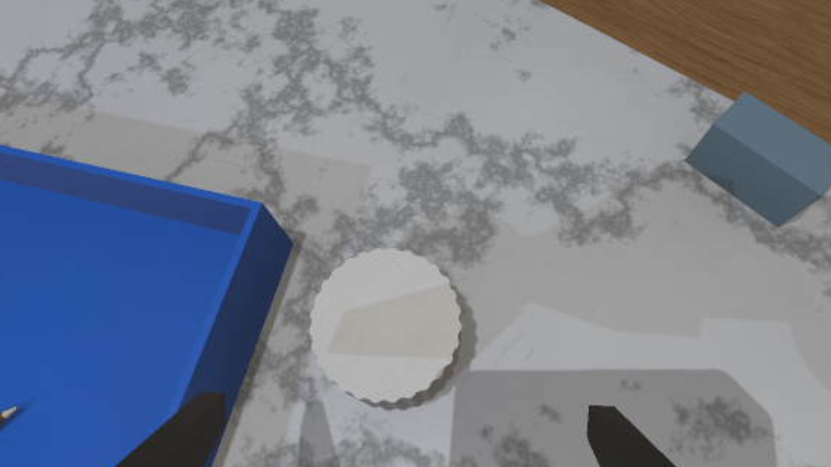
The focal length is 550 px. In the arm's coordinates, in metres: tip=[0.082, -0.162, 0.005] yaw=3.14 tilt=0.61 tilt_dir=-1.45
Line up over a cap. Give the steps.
Cap: at (386, 329)
Spot straight below the gripper: (419, 424)
Offset right in the image ~ -0.008 m
Offset up in the image ~ 0.022 m
Image right, in the arm's axes = (cos(yaw), sin(yaw)) = (cos(3.14), sin(3.14)) = (-1.000, 0.002)
Image up, in the arm's axes = (-sin(yaw), cos(yaw)) = (-0.002, -1.000)
Move = offset right * image right + offset up * image up = -0.008 * (-1.000, 0.002) + 0.022 * (-0.002, -1.000) = (0.008, -0.022) m
Goal = tip + move = (0.082, -0.162) + (0.008, -0.022) = (0.090, -0.184) m
Length of the move = sqrt(0.008**2 + (-0.022)**2) = 0.023 m
Lined up before moving (within 0.02 m)? 0.023 >= 0.02, so no
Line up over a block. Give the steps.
Block: at (767, 160)
Spot straight below the gripper: (419, 424)
Offset right in the image ~ 0.108 m
Offset up in the image ~ 0.077 m
Image right, in the arm's axes = (cos(yaw), sin(yaw)) = (cos(3.14), sin(3.14)) = (-1.000, 0.002)
Image up, in the arm's axes = (-sin(yaw), cos(yaw)) = (-0.002, -1.000)
Move = offset right * image right + offset up * image up = 0.108 * (-1.000, 0.002) + 0.077 * (-0.002, -1.000) = (-0.108, -0.077) m
Goal = tip + move = (0.082, -0.162) + (-0.108, -0.077) = (-0.026, -0.239) m
Length of the move = sqrt((-0.108)**2 + (-0.077)**2) = 0.133 m
Lined up before moving (within 0.02 m)? 0.133 >= 0.02, so no
